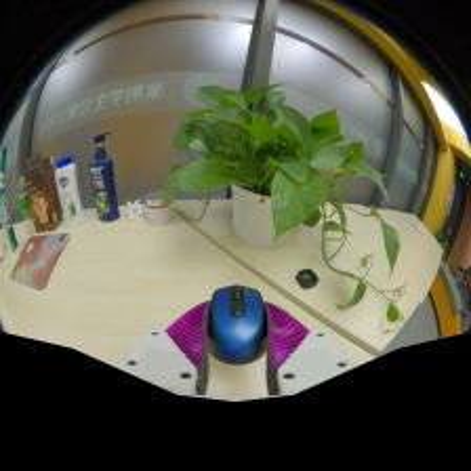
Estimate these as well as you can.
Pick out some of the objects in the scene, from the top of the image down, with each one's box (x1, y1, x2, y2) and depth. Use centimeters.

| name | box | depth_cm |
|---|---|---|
| potted green plant | [164, 84, 406, 324] | 23.1 |
| dark blue pump bottle | [88, 132, 120, 221] | 33.4 |
| white cup | [143, 191, 172, 227] | 41.4 |
| small white figurine | [126, 200, 145, 223] | 44.2 |
| small black object | [296, 269, 318, 288] | 32.6 |

